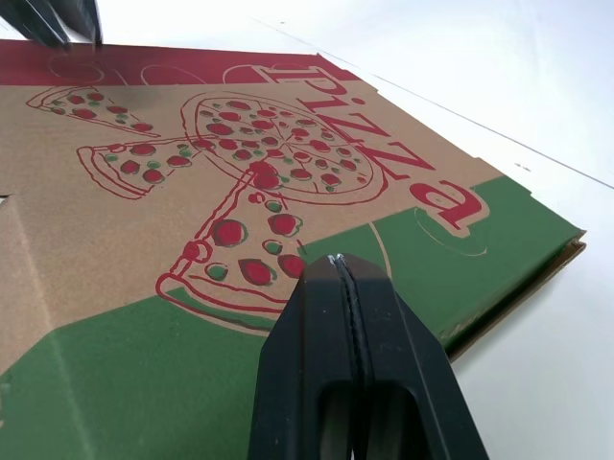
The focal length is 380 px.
Q: I want to know how far the surface at [32, 391] is from the camera.
A) 1.5 inches
B) 0.8 inches
C) 2.9 inches
A: C
Q: Determine whether the surface at [268, 159] or the surface at [224, 423] is closer to the camera.
A) the surface at [268, 159]
B) the surface at [224, 423]
A: B
Q: Determine the distance from the surface at [268, 159] to the surface at [156, 219].
A) 2.3 inches
B) 3.8 inches
A: A
Q: Can you tell how far the surface at [262, 223] is from the camera?
A) 7.5 inches
B) 5.0 inches
A: B
Q: Who's closer to the camera, the surface at [156, 219] or the surface at [424, 374]?
A) the surface at [424, 374]
B) the surface at [156, 219]
A: A
Q: How far back from the lens is the surface at [67, 287]?
A) 6.2 inches
B) 3.6 inches
A: B
